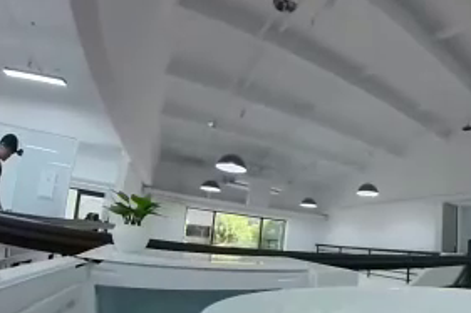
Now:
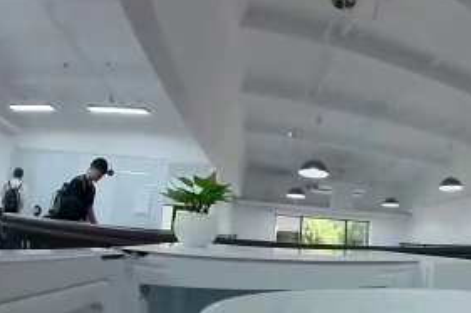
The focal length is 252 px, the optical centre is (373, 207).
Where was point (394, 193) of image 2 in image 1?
[312, 194]
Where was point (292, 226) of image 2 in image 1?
[204, 221]
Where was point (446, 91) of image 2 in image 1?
[372, 101]
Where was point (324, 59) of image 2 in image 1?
[256, 53]
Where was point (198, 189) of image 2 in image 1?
[134, 205]
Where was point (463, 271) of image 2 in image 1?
[341, 279]
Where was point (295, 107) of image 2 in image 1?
[220, 97]
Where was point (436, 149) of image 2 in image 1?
[357, 155]
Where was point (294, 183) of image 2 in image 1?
[209, 175]
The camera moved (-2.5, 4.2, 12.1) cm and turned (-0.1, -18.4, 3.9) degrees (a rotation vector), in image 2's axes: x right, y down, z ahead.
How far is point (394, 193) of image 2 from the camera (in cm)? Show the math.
Same point in image 1: (312, 194)
Lens distortion: small
With the camera's turn undone = (312, 194) rotated by (0.1, 18.4, -3.9) degrees = (393, 195)
Shift in y = 195 - 193 = 2 px, too small to triangulate
Depth ≈ 614.9 cm
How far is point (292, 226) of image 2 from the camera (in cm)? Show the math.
Same point in image 1: (204, 221)
Lens distortion: too large to triangulate
Depth ≈ 544.1 cm
